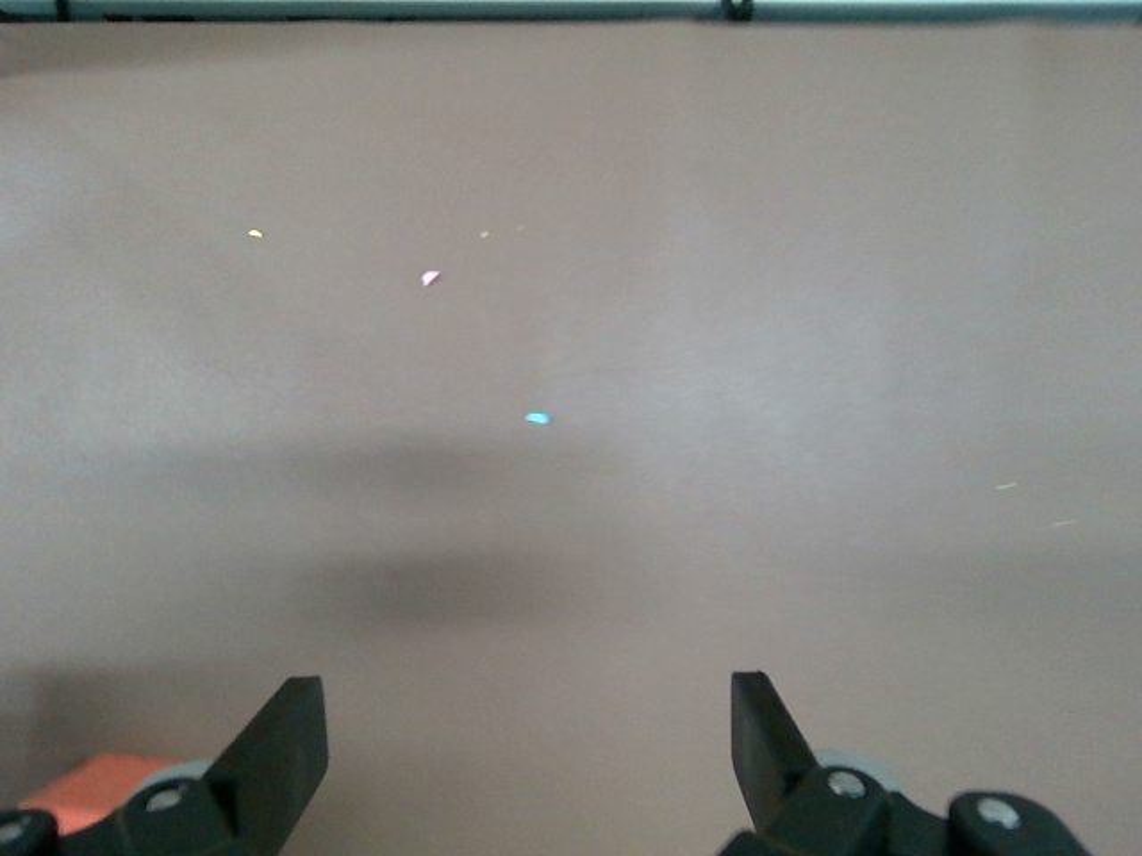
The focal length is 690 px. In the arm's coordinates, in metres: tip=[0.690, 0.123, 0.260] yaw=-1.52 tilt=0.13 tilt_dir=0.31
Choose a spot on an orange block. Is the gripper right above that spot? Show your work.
Orange block: pixel (84, 794)
Spot straight below the gripper: (568, 534)
Offset right in the picture ~ -0.272 m
Offset up in the picture ~ -0.137 m
Picture right, in the arm's axes = (cos(yaw), sin(yaw)) = (cos(-1.52), sin(-1.52)) = (0.051, -0.999)
Picture up, in the arm's axes = (-sin(yaw), cos(yaw)) = (0.999, 0.051)
Move = offset right * picture right + offset up * picture up = -0.272 * (0.051, -0.999) + (-0.137) * (0.999, 0.051) = (-0.151, 0.265) m
New position = tip + move = (0.690, 0.123) + (-0.151, 0.265) = (0.539, 0.388) m
Distance to move = sqrt((-0.151)**2 + 0.265**2) = 0.305 m
Lined up (within 0.02 m)? 0.305 >= 0.02, so no
